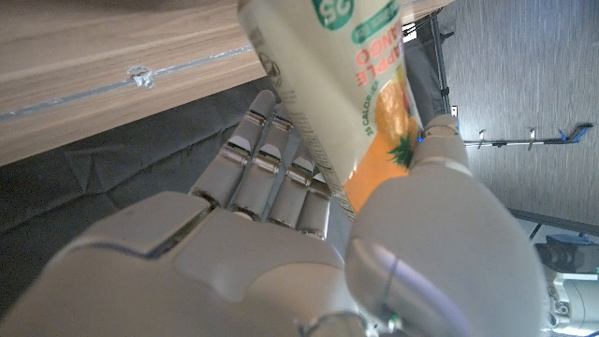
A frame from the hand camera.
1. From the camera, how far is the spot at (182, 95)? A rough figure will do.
~38 cm
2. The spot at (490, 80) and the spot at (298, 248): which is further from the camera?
the spot at (490, 80)
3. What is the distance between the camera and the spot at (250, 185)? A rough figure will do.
~10 cm
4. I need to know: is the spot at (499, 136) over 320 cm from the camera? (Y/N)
N
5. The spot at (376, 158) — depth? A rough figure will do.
~9 cm
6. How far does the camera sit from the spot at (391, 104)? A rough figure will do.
~8 cm
